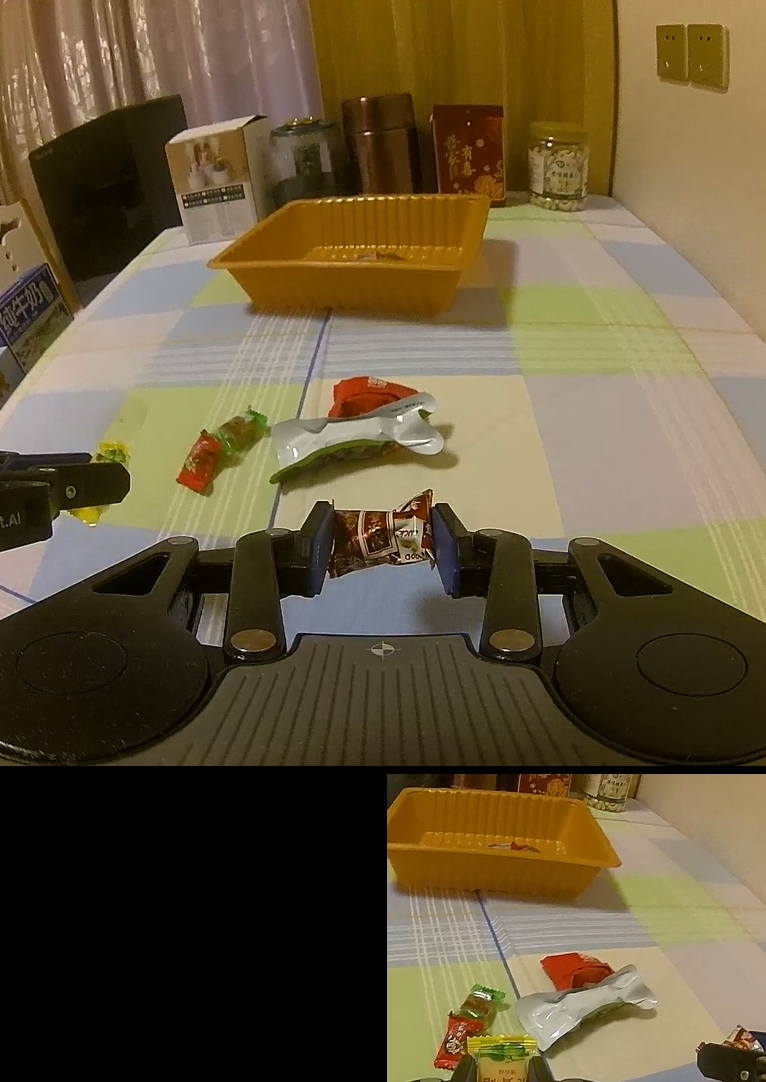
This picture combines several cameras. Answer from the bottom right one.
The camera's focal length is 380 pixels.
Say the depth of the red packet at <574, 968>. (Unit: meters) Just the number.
0.33
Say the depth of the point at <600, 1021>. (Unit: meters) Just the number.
0.32
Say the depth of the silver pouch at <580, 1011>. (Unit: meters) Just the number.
0.29
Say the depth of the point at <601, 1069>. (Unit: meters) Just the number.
0.28
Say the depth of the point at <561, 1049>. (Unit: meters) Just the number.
0.28
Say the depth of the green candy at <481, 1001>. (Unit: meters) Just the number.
0.29
